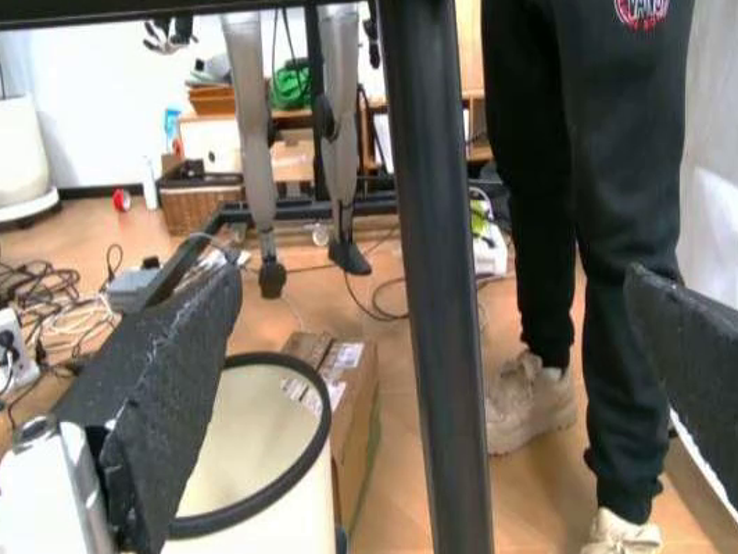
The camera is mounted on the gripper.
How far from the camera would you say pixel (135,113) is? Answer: 2635 millimeters
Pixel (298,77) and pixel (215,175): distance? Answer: 545 millimeters
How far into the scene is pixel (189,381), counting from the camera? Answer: 93 millimeters
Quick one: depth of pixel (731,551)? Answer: 781 millimeters
